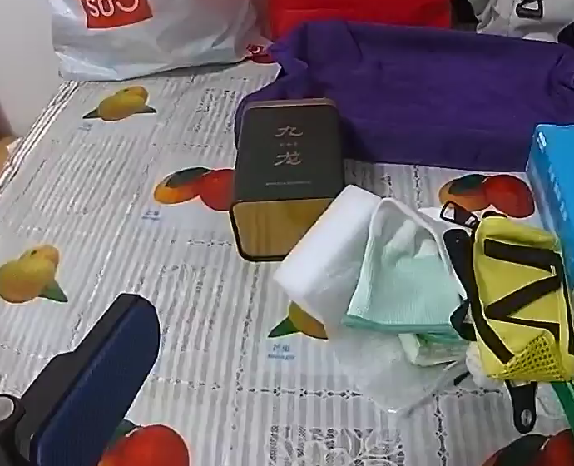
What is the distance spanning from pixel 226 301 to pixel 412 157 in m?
0.208

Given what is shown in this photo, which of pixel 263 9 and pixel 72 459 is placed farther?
pixel 263 9

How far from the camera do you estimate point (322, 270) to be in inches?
12.06

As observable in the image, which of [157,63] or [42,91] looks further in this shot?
[42,91]

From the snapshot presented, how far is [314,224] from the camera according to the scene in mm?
356

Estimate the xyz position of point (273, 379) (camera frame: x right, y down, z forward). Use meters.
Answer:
(-0.011, 0.093, 0.316)

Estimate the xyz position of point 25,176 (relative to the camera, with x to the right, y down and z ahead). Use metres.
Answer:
(-0.270, -0.047, 0.473)

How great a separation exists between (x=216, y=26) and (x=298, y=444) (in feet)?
1.482

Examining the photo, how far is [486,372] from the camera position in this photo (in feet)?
0.875

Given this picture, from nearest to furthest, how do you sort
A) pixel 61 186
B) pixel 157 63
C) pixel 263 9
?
1. pixel 61 186
2. pixel 157 63
3. pixel 263 9

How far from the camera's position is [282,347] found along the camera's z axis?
332 mm

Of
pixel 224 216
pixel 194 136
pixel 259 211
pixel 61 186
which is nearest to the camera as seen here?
pixel 259 211

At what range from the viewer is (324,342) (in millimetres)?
331

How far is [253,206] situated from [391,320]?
0.121 meters

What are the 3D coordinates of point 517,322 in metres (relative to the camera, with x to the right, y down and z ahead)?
(0.129, 0.055, 0.270)

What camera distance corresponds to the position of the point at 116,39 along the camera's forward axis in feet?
1.730

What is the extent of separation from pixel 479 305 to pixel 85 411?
0.772 ft

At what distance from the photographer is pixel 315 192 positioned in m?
0.341

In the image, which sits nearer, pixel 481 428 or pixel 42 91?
pixel 481 428

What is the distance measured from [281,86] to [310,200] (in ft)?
0.627

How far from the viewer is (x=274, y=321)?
0.348m

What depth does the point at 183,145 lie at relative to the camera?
0.490 m
